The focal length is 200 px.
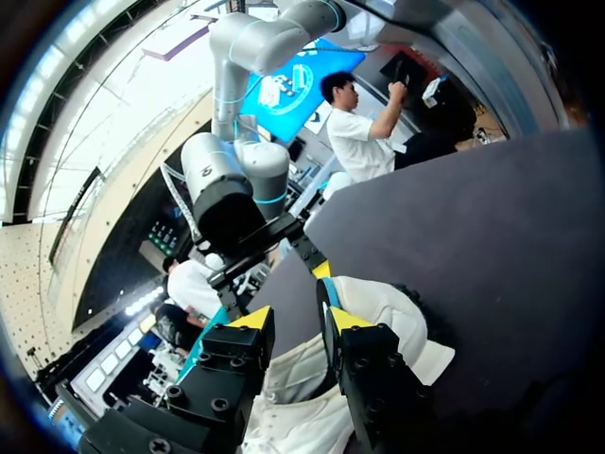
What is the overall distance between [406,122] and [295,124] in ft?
3.13

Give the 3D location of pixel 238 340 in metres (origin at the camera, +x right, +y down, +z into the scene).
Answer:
(-0.027, 0.047, 0.075)

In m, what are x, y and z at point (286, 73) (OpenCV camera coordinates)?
(-0.110, -1.250, 1.218)

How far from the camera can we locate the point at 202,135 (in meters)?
0.32

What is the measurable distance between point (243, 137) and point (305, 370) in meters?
0.62

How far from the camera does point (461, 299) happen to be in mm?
140

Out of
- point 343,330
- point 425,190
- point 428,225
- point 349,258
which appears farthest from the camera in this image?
point 349,258

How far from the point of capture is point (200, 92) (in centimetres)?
406.5

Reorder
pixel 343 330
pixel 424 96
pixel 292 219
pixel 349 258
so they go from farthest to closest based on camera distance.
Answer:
pixel 424 96 > pixel 349 258 > pixel 292 219 > pixel 343 330

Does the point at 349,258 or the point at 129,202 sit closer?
the point at 349,258

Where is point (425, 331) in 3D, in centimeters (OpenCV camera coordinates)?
(9.5, 7.6, 11.7)

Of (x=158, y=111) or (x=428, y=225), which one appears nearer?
(x=428, y=225)

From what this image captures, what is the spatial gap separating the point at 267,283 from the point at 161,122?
19.687ft

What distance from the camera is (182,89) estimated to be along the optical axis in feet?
12.28

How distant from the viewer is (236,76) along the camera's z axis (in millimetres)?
374

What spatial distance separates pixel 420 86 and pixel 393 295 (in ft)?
7.03

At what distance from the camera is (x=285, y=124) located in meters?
1.41

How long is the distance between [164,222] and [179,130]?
9.729ft

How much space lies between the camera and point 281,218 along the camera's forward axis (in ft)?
0.78

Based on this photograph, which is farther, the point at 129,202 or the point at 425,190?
the point at 129,202

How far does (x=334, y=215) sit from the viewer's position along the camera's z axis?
747 millimetres

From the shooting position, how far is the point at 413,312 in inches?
4.75

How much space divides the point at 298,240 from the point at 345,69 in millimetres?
1605
